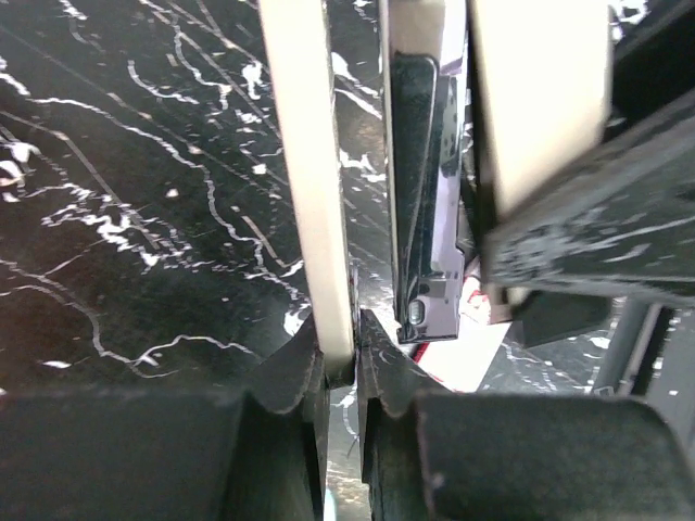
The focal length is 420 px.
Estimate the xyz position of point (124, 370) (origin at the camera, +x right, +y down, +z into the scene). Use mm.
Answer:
(-115, 54, 214)

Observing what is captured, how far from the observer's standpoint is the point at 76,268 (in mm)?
212

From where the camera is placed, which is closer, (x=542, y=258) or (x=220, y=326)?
(x=542, y=258)

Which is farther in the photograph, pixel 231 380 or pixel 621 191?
pixel 231 380

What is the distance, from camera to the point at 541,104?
0.255ft

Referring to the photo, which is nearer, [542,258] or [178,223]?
[542,258]

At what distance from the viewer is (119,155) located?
22.1 centimetres

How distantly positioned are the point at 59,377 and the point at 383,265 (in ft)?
0.59

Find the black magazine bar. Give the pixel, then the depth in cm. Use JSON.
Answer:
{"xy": [418, 206], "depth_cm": 10.5}

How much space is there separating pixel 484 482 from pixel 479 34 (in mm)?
72

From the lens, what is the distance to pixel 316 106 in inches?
2.58

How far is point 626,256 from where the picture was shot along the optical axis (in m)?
0.08

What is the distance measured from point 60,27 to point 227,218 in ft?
0.43

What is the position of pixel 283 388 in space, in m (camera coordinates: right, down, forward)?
(-0.012, 0.023, 0.080)

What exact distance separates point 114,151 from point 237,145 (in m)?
0.06

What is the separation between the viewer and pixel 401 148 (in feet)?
0.32

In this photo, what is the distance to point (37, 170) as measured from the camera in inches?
8.32

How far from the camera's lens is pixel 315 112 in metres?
0.07
